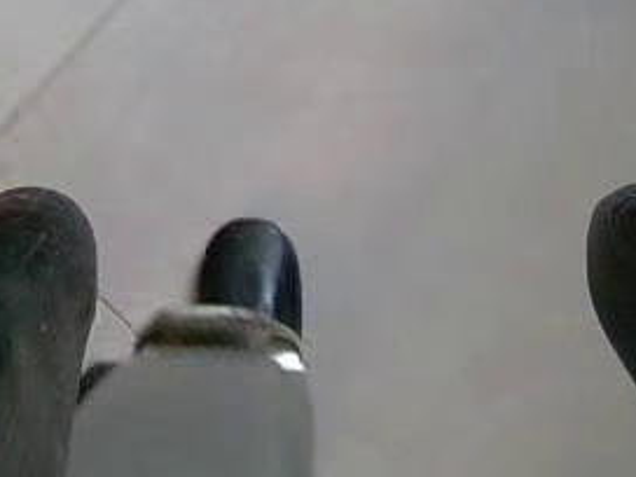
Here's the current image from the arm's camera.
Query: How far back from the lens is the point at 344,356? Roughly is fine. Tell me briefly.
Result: Around 65 cm.
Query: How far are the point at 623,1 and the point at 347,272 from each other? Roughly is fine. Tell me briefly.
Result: Approximately 26 cm.
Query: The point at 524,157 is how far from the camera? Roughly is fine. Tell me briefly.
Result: 65 cm, roughly.
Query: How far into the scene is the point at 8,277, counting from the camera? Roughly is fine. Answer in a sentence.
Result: Its depth is about 8 cm.
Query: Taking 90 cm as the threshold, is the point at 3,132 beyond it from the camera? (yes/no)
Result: No.
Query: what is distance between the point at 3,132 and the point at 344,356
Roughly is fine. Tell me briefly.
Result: Roughly 29 cm in a straight line.
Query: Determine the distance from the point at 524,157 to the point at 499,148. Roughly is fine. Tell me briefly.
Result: approx 2 cm
